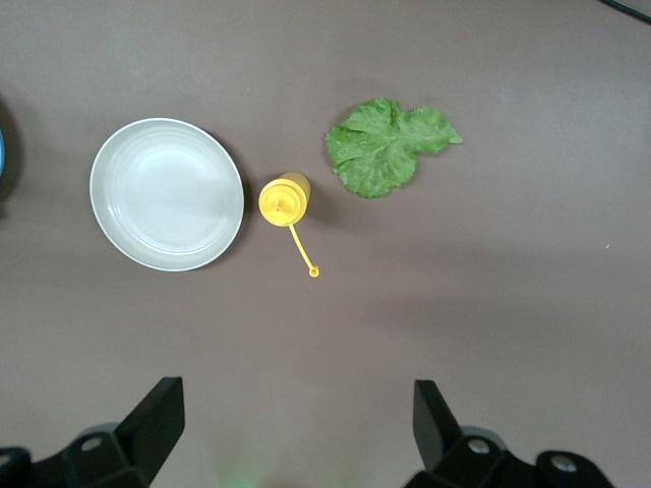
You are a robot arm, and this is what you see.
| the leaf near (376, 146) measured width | 14 centimetres |
